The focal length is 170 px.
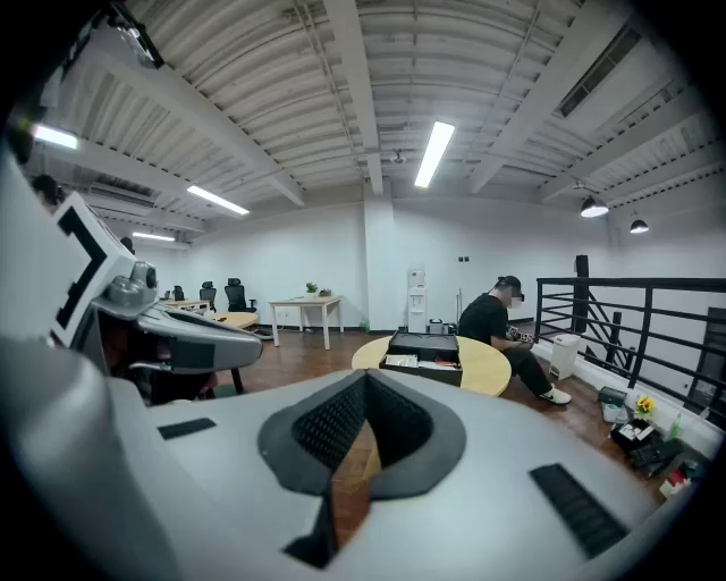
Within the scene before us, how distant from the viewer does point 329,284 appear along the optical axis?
331.2 centimetres

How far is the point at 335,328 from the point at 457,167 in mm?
3749

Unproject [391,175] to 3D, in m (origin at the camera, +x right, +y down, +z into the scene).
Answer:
(0.503, -2.064, 2.821)

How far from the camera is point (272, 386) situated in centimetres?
145.0

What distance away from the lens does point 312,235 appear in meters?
3.316

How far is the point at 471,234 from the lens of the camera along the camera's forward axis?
111.66 inches

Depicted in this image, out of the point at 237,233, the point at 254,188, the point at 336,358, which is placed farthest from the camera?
the point at 237,233

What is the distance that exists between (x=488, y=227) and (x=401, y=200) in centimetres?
176.4

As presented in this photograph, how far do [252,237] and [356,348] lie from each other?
3.445 m

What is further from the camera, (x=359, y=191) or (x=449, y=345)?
(x=359, y=191)

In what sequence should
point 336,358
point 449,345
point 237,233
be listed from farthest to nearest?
point 237,233 → point 336,358 → point 449,345

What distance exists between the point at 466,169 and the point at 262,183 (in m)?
3.731

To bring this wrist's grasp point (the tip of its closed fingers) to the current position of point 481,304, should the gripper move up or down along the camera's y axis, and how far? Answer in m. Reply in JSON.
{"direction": "down", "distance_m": 0.091}

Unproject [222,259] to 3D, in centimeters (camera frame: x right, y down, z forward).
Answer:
(-370.2, -73.1, 371.7)

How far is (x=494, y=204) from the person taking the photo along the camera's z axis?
272.0 cm

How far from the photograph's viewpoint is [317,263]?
3330 mm

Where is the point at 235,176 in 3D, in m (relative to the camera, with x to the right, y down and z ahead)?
(-2.217, -1.902, 2.229)

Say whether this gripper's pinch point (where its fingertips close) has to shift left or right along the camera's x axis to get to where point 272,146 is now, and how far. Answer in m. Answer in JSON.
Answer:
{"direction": "left", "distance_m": 1.254}

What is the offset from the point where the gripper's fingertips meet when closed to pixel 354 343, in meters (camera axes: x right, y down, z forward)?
(-0.154, 0.840, 2.547)

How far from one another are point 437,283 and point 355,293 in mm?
1527

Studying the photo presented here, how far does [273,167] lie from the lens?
2125 millimetres

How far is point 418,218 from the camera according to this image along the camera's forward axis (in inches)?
117.73

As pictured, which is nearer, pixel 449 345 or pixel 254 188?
pixel 449 345

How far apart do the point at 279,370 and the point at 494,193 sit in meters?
4.658

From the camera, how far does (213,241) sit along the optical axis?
3752mm

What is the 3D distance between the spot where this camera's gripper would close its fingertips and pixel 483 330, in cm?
145.2

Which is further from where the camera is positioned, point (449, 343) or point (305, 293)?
point (305, 293)
